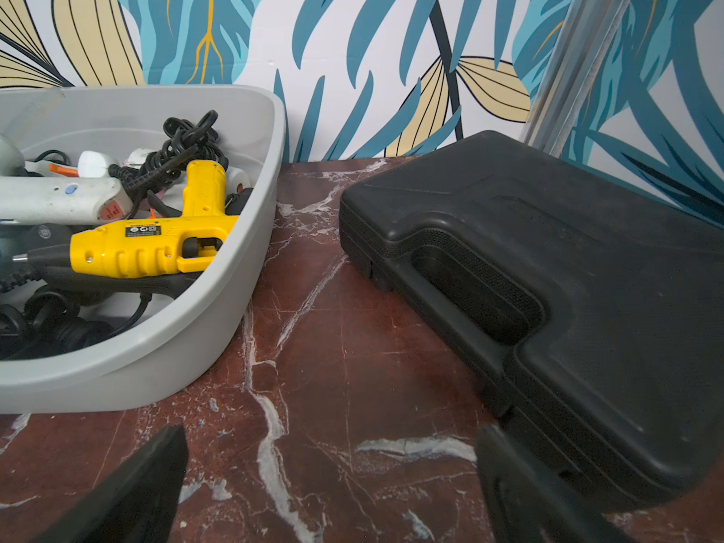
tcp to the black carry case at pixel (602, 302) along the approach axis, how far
0.075m
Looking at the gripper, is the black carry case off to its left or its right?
right
